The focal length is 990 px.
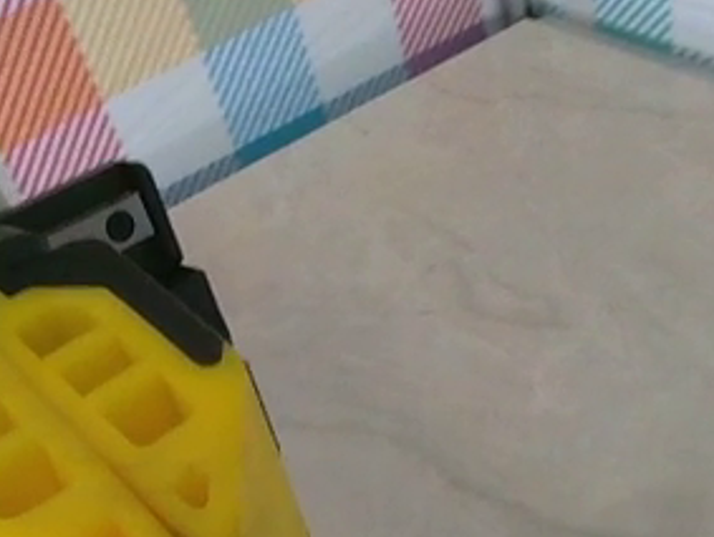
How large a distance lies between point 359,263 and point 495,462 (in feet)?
0.66

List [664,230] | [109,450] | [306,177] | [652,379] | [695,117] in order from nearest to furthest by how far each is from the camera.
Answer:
[109,450] → [652,379] → [664,230] → [695,117] → [306,177]

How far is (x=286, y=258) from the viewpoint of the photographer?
26.62 inches

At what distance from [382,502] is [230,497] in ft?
1.25

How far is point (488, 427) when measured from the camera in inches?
20.04

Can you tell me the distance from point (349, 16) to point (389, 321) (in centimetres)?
35.7

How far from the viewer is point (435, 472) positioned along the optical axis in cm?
49.1

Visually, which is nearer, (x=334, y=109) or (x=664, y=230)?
(x=664, y=230)

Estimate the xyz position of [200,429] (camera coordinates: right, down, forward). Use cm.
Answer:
(-2.0, 2.0, 12.3)

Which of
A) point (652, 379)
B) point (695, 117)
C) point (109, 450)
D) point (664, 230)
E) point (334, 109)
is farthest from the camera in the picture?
point (334, 109)

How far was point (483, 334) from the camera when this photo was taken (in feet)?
1.86

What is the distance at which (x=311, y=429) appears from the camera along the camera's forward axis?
1.760ft

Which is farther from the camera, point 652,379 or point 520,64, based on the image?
point 520,64

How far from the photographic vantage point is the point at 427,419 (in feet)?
1.71

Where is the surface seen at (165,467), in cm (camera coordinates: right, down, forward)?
(-2.3, 2.4, 11.8)

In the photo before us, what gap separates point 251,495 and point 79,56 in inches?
26.86

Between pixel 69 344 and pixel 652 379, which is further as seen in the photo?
pixel 652 379

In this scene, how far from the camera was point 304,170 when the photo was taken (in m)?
0.77

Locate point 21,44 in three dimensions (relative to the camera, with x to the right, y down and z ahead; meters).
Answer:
(-0.240, -0.159, 0.720)

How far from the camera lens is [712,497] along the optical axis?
44.4cm

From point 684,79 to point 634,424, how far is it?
340 mm

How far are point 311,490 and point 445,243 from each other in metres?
0.21

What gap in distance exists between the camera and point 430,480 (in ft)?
1.60
